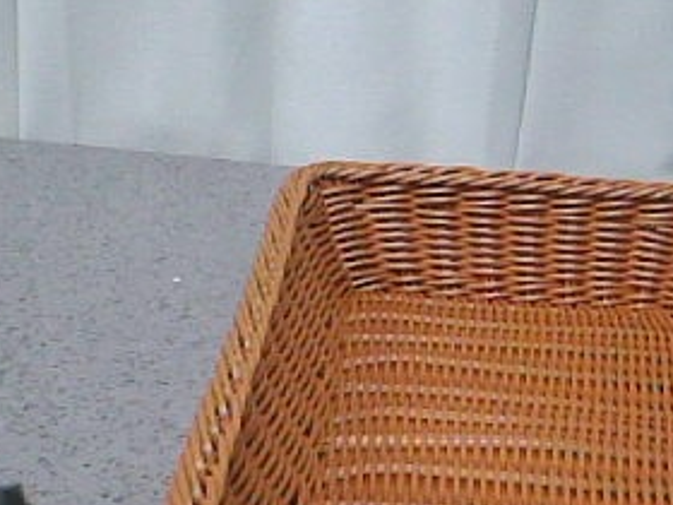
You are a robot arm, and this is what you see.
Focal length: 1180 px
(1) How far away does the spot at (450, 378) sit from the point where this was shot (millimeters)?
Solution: 516 millimeters
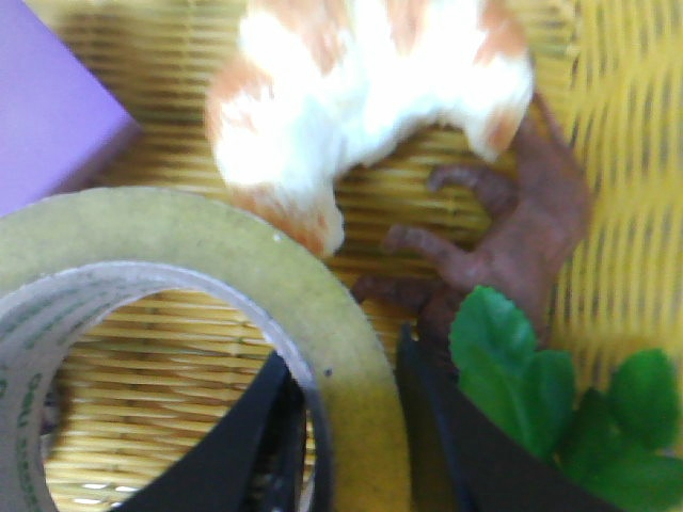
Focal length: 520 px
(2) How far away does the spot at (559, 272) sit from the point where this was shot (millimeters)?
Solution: 177 millimeters
